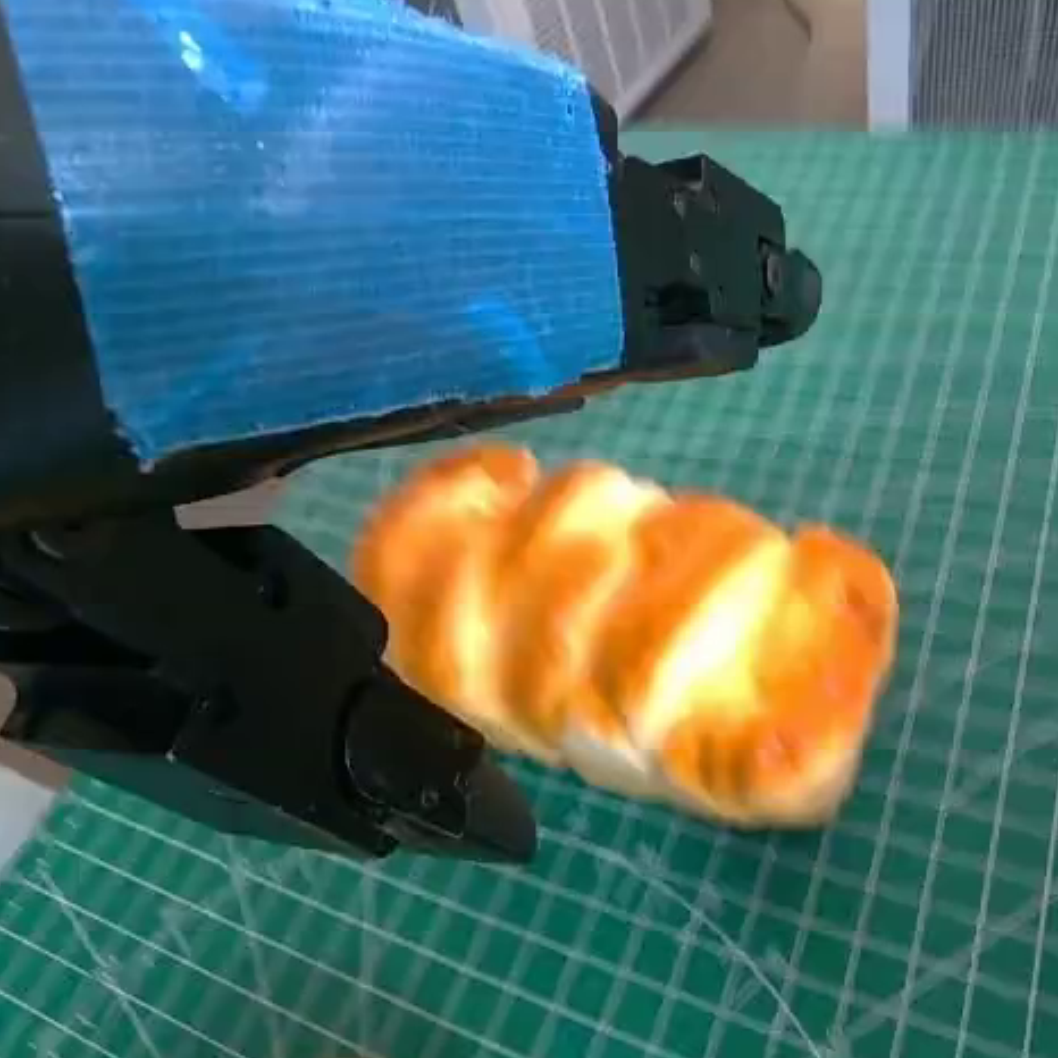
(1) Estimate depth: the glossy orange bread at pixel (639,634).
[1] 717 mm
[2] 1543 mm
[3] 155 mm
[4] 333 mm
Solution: [3] 155 mm
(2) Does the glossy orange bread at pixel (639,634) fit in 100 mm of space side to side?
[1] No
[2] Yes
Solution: [2] Yes
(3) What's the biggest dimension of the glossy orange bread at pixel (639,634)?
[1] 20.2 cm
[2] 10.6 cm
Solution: [2] 10.6 cm
